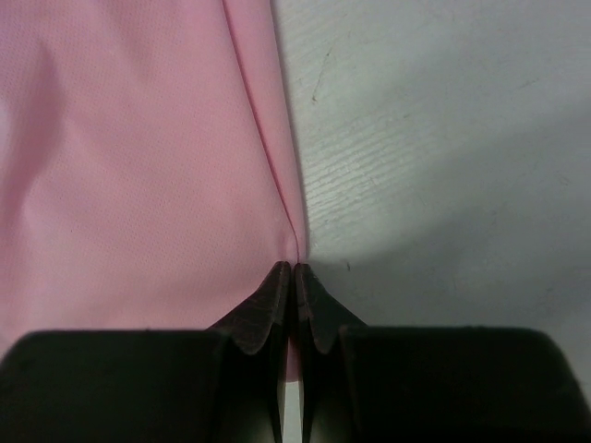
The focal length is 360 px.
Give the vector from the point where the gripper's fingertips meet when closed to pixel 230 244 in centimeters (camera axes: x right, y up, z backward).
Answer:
(-2.4, 0.9, -0.7)

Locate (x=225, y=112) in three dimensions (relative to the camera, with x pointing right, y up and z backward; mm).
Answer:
(-29, 46, -153)

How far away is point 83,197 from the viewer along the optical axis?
0.171 m

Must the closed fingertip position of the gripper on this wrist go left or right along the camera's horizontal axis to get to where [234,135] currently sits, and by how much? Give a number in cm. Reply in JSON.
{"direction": "left", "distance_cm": 2.2}

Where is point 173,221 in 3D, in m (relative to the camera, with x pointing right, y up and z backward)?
(-0.053, 0.000, -0.161)

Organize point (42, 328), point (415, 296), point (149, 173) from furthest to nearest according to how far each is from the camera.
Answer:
point (42, 328), point (149, 173), point (415, 296)

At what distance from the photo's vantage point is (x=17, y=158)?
177 millimetres

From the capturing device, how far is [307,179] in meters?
0.149

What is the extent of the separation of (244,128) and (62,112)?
9.2 centimetres

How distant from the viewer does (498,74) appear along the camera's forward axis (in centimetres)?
12.4

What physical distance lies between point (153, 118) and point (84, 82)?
3.9cm

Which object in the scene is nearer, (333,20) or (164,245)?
(333,20)

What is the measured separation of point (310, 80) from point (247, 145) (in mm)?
36

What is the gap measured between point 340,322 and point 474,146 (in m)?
0.085

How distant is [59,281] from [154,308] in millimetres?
55

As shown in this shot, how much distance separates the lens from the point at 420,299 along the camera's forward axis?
138 mm

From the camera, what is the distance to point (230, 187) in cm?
15.4

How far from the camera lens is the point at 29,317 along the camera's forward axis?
0.192m

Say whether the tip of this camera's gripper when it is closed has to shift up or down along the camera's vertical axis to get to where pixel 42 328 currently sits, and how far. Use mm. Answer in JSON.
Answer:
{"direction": "down", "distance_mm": 36}

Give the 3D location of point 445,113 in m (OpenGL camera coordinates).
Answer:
(0.055, 0.038, -0.130)

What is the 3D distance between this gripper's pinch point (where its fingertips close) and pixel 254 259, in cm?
1.5

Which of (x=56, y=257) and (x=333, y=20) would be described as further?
(x=56, y=257)

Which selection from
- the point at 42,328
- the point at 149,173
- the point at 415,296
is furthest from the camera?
the point at 42,328

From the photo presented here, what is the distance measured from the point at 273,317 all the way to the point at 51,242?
0.148 metres

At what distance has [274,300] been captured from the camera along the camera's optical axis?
10.1 cm

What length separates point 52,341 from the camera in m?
0.033

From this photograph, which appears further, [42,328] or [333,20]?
[42,328]
